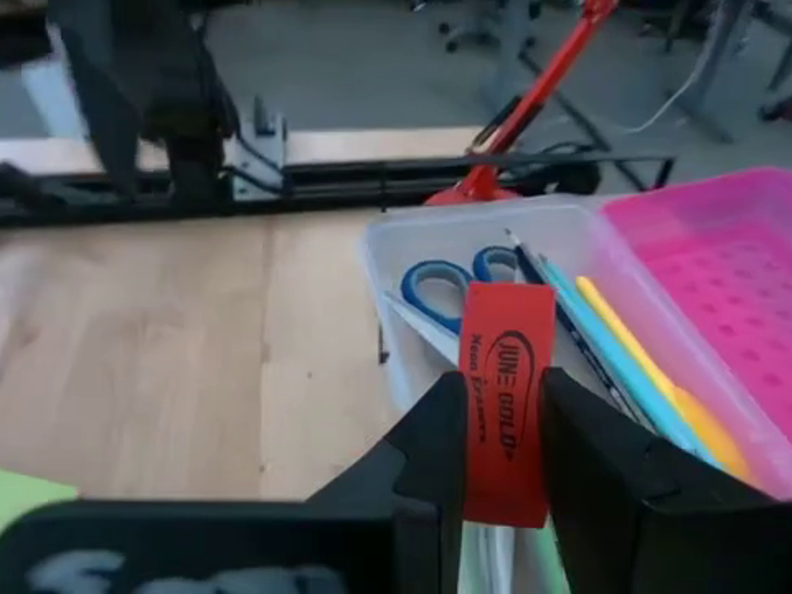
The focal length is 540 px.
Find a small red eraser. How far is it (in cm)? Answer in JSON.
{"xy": [507, 314], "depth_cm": 11.1}
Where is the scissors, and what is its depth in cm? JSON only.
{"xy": [434, 324], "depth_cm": 25.3}
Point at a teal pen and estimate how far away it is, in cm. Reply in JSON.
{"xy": [647, 401], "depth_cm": 22.3}
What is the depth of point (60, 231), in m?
0.52
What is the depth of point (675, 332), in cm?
23.6
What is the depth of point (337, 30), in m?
3.34
